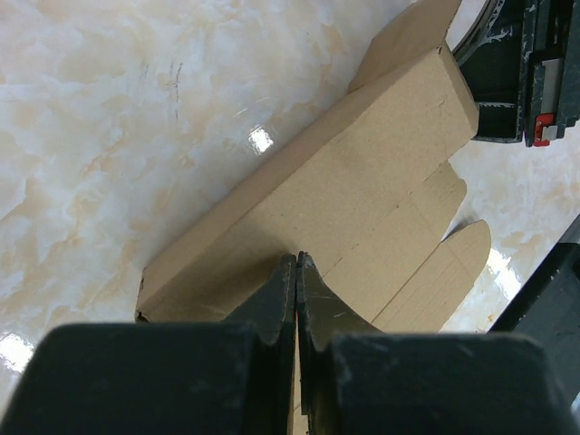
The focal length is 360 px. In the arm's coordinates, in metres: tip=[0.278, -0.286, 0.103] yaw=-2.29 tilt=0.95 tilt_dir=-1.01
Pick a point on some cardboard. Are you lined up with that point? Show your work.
Cardboard: at (333, 198)
Going straight down, the gripper lands at: (249, 250)
Offset right in the image ≈ 0.018 m
Offset up in the image ≈ 0.028 m
Image right, in the arm's axes = (cos(yaw), sin(yaw)) = (cos(-2.29), sin(-2.29)) = (-0.659, -0.752)
Image up, in the arm's axes = (-sin(yaw), cos(yaw)) = (0.752, -0.659)
Move = offset right × image right + offset up × image up = 0.018 × (-0.659, -0.752) + 0.028 × (0.752, -0.659) = (0.009, -0.032) m
Target = tip + move = (0.278, -0.286) + (0.009, -0.032) = (0.287, -0.318) m
Length of the move = √(0.009² + (-0.032)²) = 0.033 m
Lined up (within 0.02 m)? 0.033 ≥ 0.02, so no
